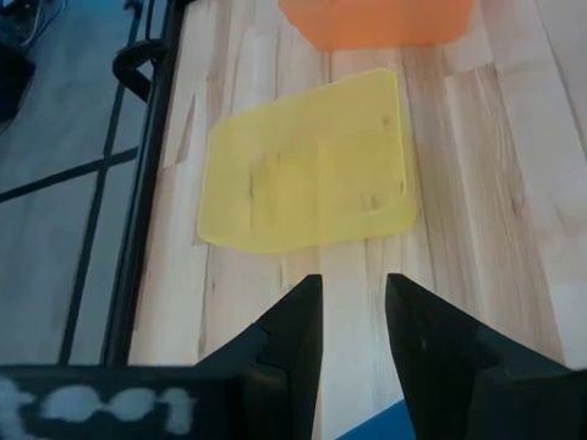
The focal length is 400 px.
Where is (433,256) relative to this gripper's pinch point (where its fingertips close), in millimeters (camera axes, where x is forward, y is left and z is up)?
(203, -95, -9)

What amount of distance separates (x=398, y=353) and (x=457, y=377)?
1.24 inches

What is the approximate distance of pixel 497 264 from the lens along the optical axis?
28.6cm

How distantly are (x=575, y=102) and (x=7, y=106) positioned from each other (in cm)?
363.1

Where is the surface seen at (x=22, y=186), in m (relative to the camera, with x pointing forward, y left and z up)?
(2.549, 1.669, 0.207)

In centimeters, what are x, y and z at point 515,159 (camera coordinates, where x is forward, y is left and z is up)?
(30.6, -17.9, 4.9)

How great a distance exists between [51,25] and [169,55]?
3.543 m

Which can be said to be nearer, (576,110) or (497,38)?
(576,110)

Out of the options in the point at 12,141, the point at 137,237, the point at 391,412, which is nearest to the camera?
the point at 391,412

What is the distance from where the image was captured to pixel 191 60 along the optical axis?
1.907ft

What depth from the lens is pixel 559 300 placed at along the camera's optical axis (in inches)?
10.14

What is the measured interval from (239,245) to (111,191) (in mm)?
1924

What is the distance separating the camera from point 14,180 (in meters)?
2.637

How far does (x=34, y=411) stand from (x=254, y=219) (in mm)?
380

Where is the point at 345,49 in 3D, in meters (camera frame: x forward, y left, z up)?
(0.436, -0.058, 0.189)

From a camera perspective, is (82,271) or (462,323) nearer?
(462,323)

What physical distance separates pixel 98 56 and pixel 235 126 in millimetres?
2825

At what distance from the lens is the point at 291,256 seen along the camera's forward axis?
0.377 meters

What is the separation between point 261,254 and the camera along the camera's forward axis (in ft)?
1.294

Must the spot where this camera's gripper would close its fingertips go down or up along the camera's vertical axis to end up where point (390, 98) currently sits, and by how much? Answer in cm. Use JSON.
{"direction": "up", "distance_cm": 12.8}

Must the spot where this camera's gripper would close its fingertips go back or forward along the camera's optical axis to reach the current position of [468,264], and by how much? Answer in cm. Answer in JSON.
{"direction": "forward", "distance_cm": 18.7}

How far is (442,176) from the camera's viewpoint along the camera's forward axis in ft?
1.089

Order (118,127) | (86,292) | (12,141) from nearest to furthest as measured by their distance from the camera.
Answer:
(86,292)
(118,127)
(12,141)

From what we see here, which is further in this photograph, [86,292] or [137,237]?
[86,292]

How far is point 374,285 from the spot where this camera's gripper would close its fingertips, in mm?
227

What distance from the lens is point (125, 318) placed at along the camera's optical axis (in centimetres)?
44.3

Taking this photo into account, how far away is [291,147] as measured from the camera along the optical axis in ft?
1.376
